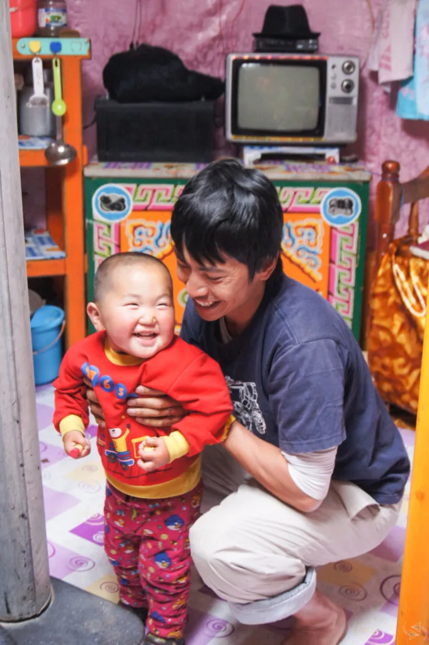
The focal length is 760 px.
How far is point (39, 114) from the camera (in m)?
2.713
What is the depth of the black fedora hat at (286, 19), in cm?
275.8
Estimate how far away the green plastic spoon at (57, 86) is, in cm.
256.1
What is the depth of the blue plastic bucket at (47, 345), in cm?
275.2
